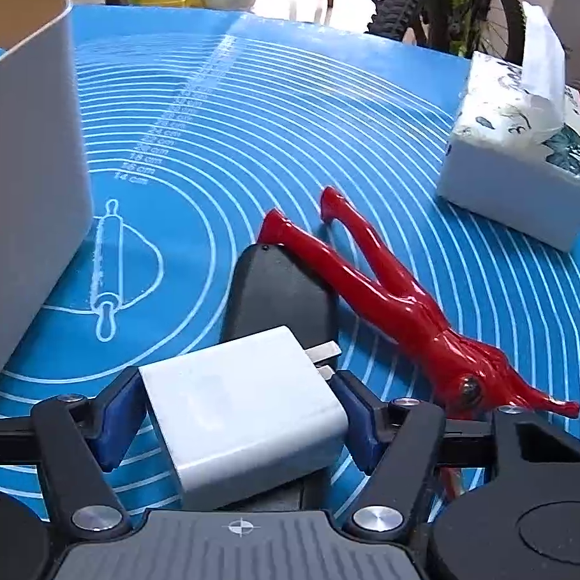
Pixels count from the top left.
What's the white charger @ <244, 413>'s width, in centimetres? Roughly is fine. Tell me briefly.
The white charger @ <244, 413> has a width of 4 centimetres.
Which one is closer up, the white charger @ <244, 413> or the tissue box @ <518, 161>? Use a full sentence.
In this photo, of the white charger @ <244, 413> and the tissue box @ <518, 161>, the one closer to the camera is the white charger.
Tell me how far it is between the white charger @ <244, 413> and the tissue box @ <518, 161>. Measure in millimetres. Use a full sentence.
As the crow flies, the white charger @ <244, 413> to the tissue box @ <518, 161> is 198 millimetres.
